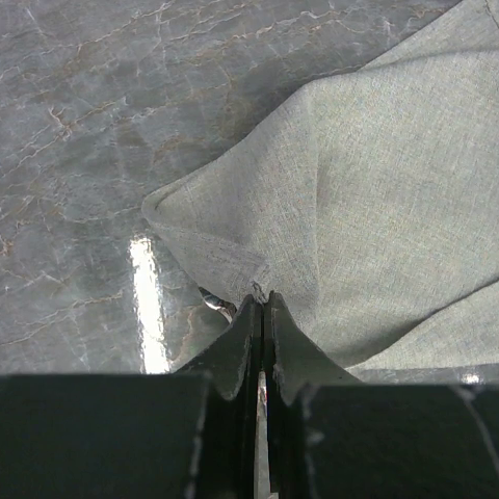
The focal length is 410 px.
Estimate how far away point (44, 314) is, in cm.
27.9
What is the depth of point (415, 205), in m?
0.316
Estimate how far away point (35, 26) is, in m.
0.268
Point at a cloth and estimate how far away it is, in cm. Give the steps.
Pixel: (412, 198)
Edges: (364, 67), (381, 367)
Size in pixels = √((381 − 364)² + (367 − 67)²) = 300 px
Physical size ≈ 22.2 cm
Distance from the camera = focal length × physical size ÷ size in pixels = 410 × 22.2 ÷ 300 = 30.3 cm
